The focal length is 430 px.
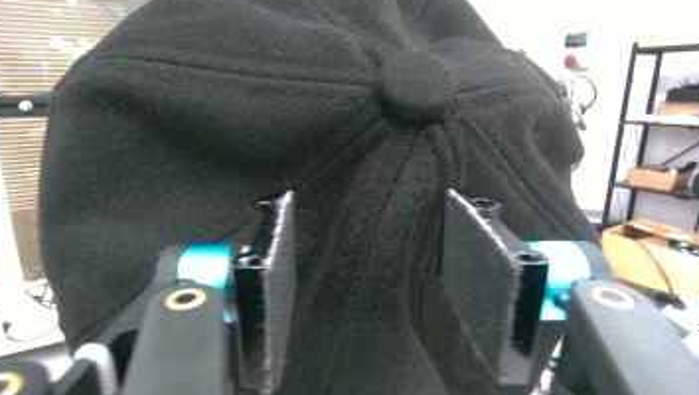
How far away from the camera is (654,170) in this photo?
2676 millimetres

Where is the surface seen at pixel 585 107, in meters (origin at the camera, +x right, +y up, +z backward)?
(1.611, 0.614, -3.039)

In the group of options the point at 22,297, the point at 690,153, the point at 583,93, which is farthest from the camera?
the point at 583,93

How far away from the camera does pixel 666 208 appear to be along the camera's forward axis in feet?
9.043

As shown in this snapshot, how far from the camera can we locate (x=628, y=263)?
2.261 metres

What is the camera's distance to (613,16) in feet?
9.428

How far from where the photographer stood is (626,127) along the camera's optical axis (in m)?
2.910

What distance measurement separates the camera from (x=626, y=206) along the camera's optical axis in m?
2.937

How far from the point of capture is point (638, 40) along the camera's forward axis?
2.582 m

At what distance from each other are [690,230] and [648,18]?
51.07 inches

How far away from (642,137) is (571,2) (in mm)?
1040

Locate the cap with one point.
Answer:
(322, 99)

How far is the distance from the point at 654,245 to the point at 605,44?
145.1 cm

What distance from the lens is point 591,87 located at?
9.843 feet

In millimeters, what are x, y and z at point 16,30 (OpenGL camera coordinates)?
(-1703, 855, -2108)

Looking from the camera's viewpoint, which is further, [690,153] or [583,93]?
[583,93]

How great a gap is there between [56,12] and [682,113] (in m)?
3.514
